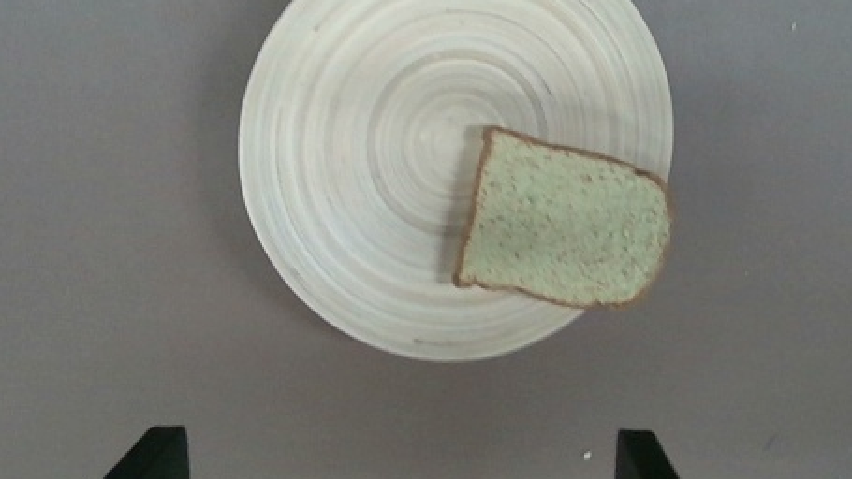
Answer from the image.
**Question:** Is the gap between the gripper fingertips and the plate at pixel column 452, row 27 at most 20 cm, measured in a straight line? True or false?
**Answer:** False

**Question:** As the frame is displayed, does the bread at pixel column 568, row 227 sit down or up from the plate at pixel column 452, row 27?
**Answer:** Down

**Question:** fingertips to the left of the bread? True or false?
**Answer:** True

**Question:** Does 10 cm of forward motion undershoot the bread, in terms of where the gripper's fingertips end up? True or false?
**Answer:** True

